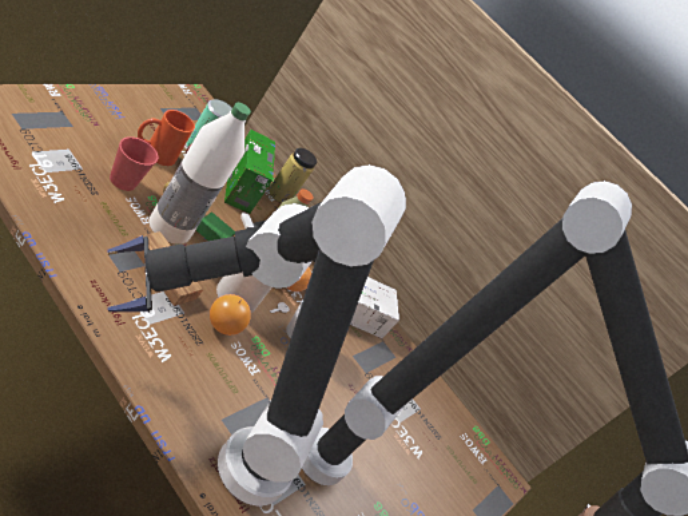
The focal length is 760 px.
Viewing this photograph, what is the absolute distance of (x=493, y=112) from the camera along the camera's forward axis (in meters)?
1.756

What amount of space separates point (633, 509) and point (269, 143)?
1.047 meters

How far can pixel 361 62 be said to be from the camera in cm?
194.7

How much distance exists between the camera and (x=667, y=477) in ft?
3.230

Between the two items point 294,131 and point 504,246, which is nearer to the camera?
point 504,246

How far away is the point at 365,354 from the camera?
5.091ft

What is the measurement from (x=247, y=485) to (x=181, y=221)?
522 mm

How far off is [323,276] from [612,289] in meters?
0.358

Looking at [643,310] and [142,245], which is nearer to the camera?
[643,310]

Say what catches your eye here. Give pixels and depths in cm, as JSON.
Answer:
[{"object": "bottle", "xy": [201, 177], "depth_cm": 135.6}, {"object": "mug", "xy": [168, 135], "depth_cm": 155.4}, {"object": "box", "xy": [251, 173], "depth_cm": 158.3}, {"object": "jar", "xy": [293, 175], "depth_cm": 169.4}]

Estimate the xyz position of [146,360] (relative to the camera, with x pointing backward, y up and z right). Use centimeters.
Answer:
(-123.7, -16.6, -32.2)

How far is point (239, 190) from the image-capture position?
161.2 cm

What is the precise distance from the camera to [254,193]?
5.309 ft

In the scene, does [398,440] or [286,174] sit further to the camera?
[286,174]

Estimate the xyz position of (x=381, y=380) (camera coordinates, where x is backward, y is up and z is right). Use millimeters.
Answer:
(-1169, -188, 57)

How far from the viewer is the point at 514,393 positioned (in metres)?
1.858

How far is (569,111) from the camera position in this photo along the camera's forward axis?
1.649m

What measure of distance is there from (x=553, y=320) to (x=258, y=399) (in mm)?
783
